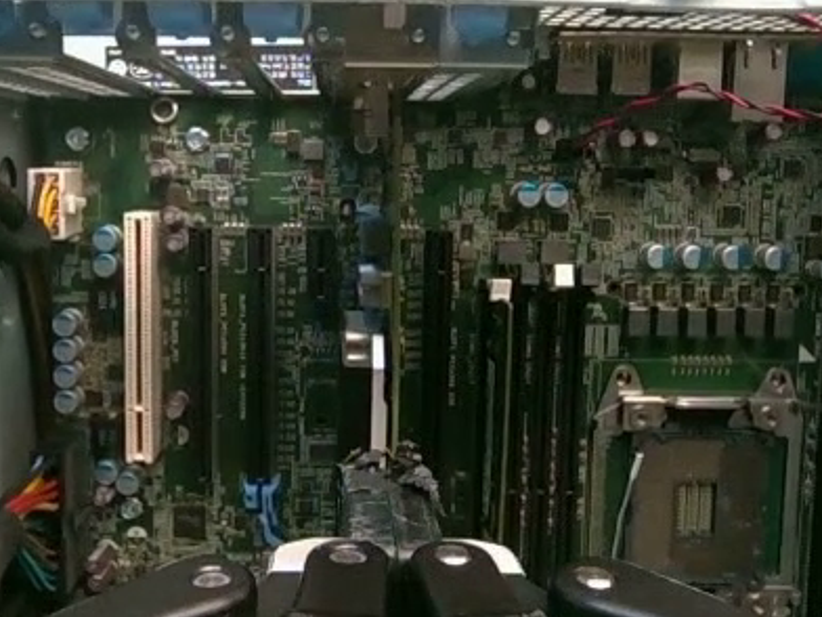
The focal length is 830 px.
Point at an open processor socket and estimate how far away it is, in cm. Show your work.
Location: (697, 502)
Endpoints: (589, 484), (799, 493)
Apparent size = sqrt((799 - 589)^2 + (493 - 484)^2) = 210 px
Physical size: about 7.7 cm
Depth = focal length * physical size / apparent size = 830 * 7.7 / 210 = 30.4 cm
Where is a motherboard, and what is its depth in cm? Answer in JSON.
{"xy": [682, 250], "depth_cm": 28.7}
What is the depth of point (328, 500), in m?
0.297
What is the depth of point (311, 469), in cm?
29.6
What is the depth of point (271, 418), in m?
0.293
